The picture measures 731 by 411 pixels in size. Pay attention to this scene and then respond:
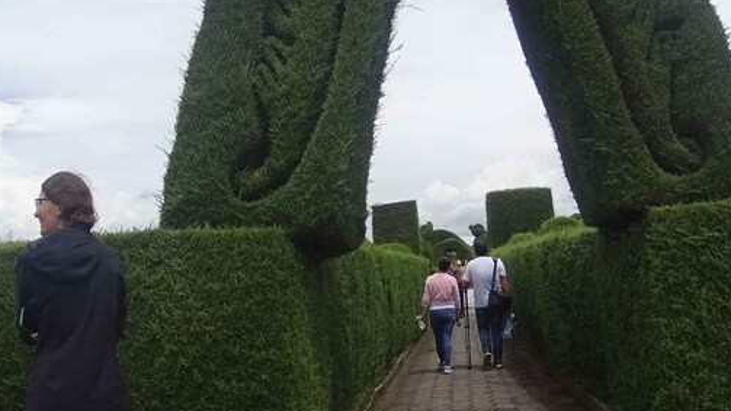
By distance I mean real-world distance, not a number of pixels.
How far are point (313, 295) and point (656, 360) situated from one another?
2.41 meters

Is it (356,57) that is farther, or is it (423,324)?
(423,324)

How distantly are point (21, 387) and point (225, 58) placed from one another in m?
2.45

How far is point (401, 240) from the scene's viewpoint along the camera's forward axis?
26530 millimetres

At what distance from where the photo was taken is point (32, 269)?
3475 mm

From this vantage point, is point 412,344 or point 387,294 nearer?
point 387,294

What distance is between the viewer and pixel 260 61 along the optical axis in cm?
569

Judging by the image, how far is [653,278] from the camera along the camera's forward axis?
5003mm

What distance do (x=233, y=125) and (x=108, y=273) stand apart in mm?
2121

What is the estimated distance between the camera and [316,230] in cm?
542

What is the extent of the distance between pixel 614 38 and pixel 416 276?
45.2 feet

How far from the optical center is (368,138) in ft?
19.1

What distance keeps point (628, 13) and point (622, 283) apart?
1992 mm

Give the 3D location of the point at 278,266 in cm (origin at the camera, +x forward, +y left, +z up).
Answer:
(505, 53, -38)

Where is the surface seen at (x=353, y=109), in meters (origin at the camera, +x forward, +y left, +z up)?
(5.53, 0.07, 0.67)

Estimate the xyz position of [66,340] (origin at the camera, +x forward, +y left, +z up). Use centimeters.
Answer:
(344, 121, -55)

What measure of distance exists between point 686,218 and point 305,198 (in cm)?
251

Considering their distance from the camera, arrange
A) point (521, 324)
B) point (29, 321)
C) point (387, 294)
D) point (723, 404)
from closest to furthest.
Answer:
point (29, 321)
point (723, 404)
point (387, 294)
point (521, 324)

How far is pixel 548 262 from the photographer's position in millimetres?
10144

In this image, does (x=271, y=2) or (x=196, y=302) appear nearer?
(x=196, y=302)

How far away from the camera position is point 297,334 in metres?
5.12

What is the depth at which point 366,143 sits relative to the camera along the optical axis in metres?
5.79

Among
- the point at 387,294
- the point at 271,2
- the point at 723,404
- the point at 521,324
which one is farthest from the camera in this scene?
the point at 521,324
